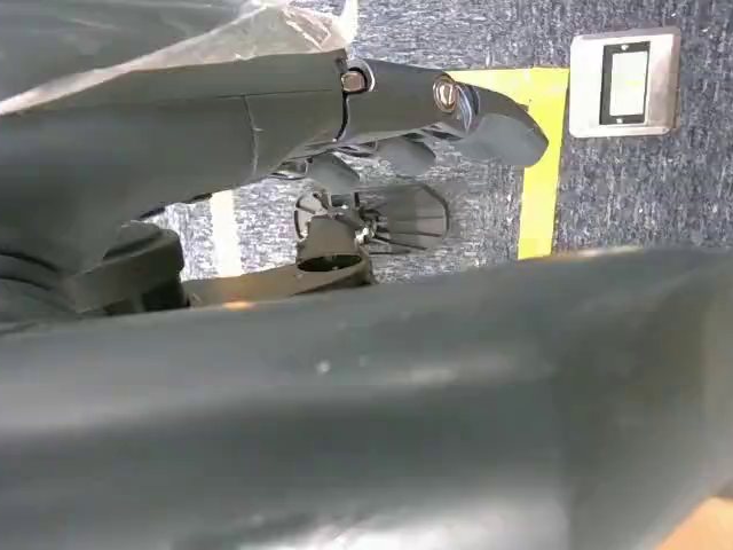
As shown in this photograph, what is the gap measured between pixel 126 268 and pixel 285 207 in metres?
0.58

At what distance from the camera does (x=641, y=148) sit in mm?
583

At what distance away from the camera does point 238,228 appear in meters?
0.85

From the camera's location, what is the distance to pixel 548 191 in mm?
639

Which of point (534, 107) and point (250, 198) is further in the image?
point (250, 198)

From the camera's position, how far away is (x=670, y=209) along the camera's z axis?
0.59m

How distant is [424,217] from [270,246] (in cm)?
28.2

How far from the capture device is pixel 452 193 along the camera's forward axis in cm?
68.5

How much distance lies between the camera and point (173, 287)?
26.4 centimetres

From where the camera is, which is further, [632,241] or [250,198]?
[250,198]

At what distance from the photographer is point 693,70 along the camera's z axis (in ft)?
1.77

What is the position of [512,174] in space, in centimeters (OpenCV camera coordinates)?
(19.8, -13.5, 65.0)

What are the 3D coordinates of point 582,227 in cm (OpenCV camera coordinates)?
(29.0, -6.4, 63.7)

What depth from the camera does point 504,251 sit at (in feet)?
2.25

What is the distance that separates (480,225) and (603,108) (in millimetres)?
214

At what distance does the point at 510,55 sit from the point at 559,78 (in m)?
0.07

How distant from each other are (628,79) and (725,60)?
0.10 metres

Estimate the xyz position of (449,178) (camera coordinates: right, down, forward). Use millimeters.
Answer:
(117, -135, 681)

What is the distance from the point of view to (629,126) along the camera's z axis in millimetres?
581

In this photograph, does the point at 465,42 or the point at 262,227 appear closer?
the point at 465,42

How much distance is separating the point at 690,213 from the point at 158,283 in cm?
61.6
